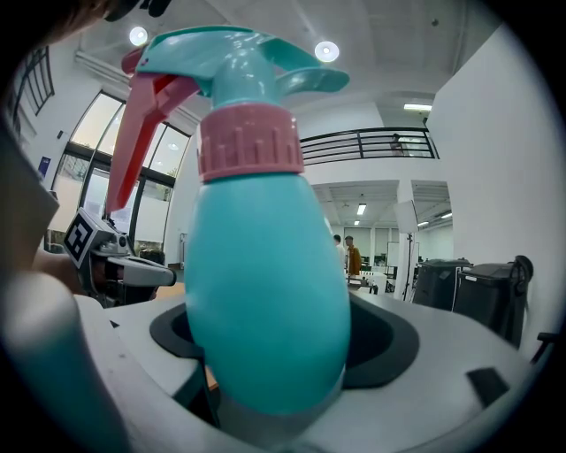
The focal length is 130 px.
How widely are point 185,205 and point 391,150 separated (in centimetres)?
519.0

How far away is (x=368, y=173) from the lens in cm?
190.4

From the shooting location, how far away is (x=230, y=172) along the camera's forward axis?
0.424ft

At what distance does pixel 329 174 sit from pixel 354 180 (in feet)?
1.47

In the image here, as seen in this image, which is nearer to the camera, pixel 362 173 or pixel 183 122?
pixel 362 173

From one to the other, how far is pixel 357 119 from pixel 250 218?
362.0 centimetres

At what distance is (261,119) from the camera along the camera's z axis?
0.13m

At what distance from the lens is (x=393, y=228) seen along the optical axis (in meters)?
5.44

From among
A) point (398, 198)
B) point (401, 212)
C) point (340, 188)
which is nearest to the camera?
point (401, 212)

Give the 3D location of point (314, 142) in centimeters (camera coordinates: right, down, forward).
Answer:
(76.7, -186.6, 264.4)

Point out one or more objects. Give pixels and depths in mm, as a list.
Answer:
- bottle (264,264): 125 mm

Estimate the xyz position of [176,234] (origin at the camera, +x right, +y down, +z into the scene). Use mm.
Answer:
(-2958, 242, 3248)

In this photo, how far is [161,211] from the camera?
3.02m

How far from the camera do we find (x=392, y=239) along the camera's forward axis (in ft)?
17.63

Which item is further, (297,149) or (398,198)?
(398,198)

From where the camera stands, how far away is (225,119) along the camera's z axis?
129 mm

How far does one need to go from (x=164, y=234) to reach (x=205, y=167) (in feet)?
14.43

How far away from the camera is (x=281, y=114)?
0.13 m
